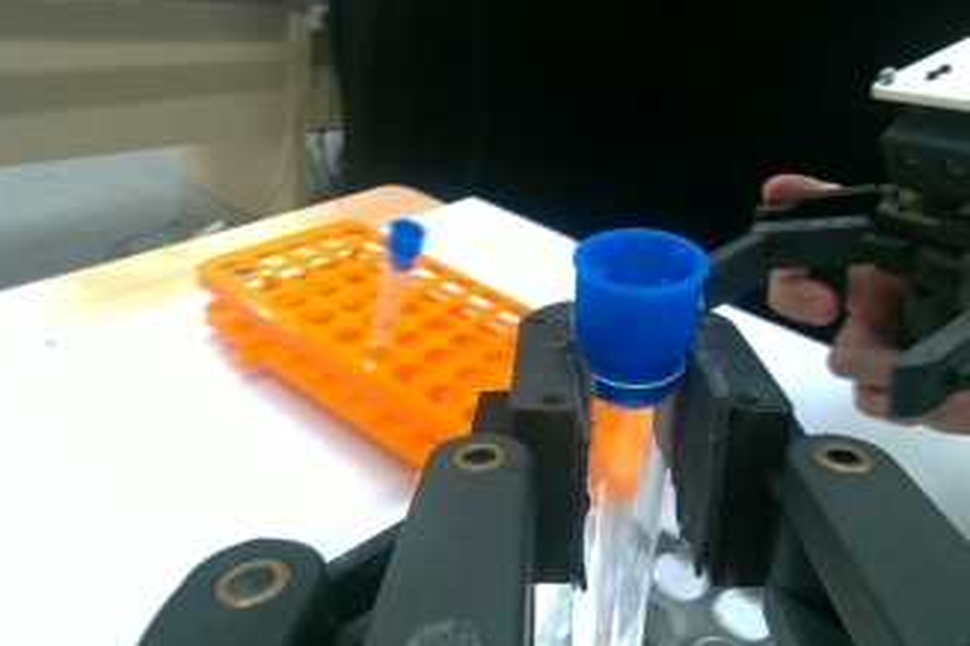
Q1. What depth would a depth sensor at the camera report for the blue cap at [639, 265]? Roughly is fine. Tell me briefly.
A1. Approximately 0.09 m.

